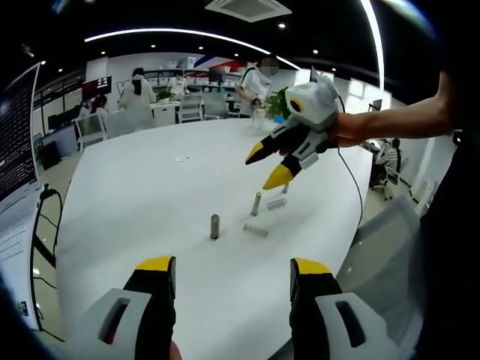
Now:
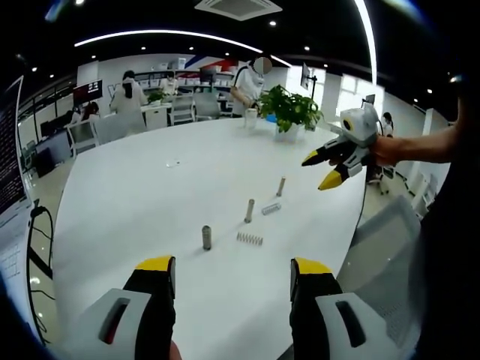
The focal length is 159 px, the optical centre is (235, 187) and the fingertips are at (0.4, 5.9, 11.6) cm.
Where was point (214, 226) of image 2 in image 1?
[223, 215]
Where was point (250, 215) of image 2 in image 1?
[256, 208]
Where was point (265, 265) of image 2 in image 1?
[270, 257]
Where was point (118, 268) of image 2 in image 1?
[121, 256]
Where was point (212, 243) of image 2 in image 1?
[220, 232]
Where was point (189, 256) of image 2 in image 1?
[195, 244]
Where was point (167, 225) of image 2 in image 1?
[175, 215]
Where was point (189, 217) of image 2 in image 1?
[196, 210]
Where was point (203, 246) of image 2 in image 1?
[210, 235]
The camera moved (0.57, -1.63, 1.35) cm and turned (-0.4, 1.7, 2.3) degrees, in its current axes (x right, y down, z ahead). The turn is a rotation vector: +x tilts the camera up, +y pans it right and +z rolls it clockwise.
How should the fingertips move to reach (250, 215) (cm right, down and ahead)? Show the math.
Same point in image 1: (256, 208)
Lens distortion: small
With the camera's turn undone = (256, 208) rotated by (0.4, -1.7, -2.3) degrees = (252, 206)
Parallax in y = 206 - 215 = -9 px, too small to triangulate
Depth by eye ≈ 33.4 cm
Right of the camera ≈ 3.0 cm
Down from the camera ≈ 6.1 cm
From the fingertips = (right, down, depth) - fingertips = (3.0, 6.1, 33.4) - (0.4, 5.9, 11.6) = (2.6, 0.2, 21.8) cm
Between the fingers? no
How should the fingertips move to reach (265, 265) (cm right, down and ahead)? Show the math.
Same point in image 1: (270, 257)
Lens distortion: too large to triangulate
Depth by eye ≈ 25.8 cm
Right of the camera ≈ 5.4 cm
Down from the camera ≈ 14.1 cm
From the fingertips = (right, down, depth) - fingertips = (5.4, 14.1, 25.8) - (0.4, 5.9, 11.6) = (5.0, 8.2, 14.2) cm
Between the fingers? no
